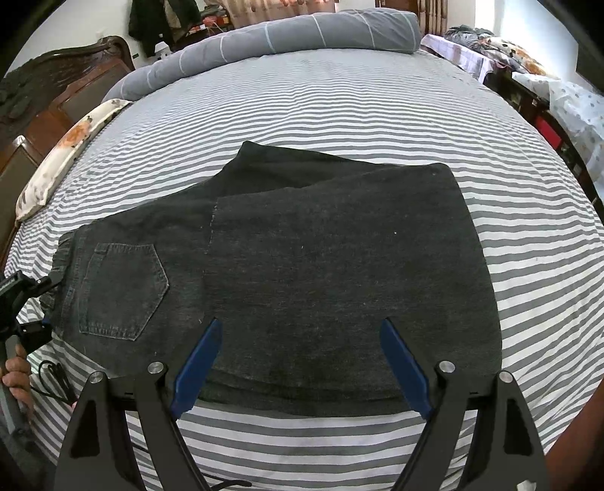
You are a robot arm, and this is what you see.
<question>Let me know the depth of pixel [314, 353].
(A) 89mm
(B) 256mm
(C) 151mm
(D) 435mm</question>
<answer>C</answer>
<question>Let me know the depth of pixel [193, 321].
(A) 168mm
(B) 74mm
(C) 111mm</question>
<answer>A</answer>
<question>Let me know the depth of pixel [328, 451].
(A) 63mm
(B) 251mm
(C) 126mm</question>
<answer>C</answer>
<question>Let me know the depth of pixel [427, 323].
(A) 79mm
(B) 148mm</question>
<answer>B</answer>
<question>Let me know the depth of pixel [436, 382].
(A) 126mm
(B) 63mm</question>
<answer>B</answer>
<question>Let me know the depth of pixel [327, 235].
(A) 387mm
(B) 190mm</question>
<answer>B</answer>
